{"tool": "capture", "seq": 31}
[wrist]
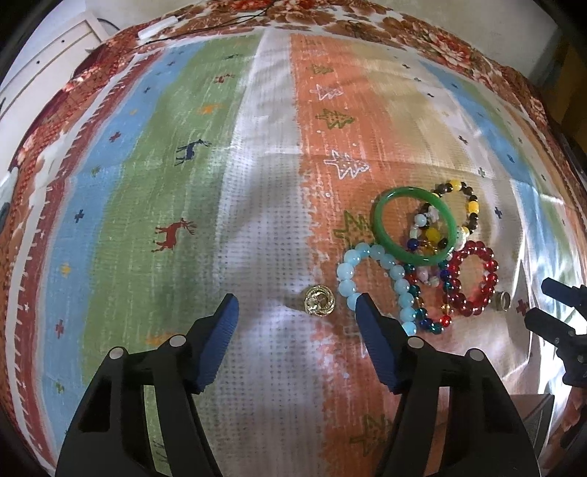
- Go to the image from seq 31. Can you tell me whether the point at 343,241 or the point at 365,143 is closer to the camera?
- The point at 343,241.
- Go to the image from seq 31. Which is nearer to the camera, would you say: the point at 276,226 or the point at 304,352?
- The point at 304,352.
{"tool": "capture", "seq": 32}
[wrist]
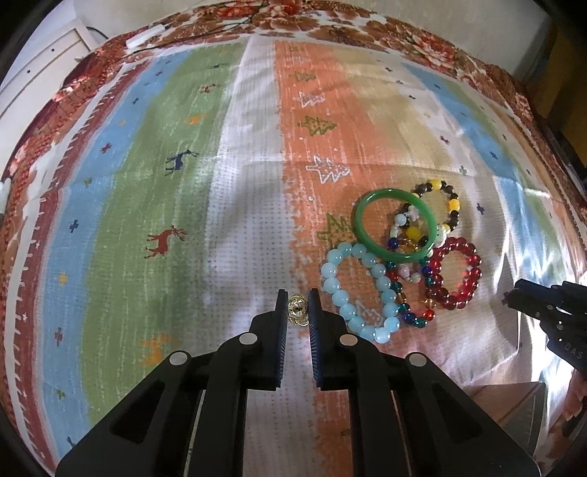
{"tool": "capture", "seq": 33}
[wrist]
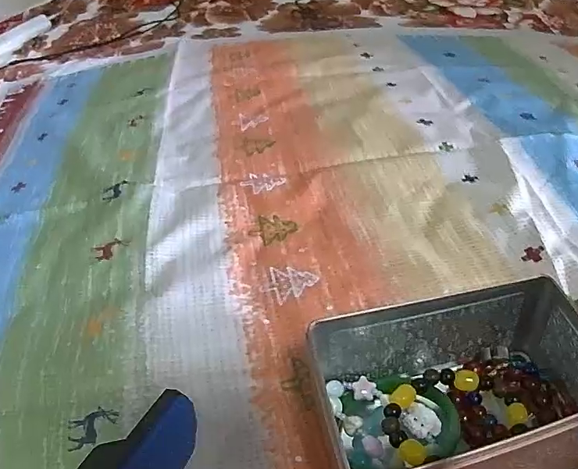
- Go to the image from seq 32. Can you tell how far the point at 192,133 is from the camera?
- Roughly 20.5 cm.
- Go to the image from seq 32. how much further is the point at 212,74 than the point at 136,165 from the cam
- Roughly 8.7 cm.
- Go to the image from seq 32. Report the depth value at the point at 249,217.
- Roughly 17.0 cm.
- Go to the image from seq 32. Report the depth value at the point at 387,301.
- Roughly 15.5 cm.
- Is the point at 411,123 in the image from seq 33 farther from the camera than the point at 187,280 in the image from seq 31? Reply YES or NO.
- YES.
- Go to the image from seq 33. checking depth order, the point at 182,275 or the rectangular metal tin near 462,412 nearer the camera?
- The rectangular metal tin near 462,412.
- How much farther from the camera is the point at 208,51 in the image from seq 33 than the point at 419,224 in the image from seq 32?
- 54.8 cm.
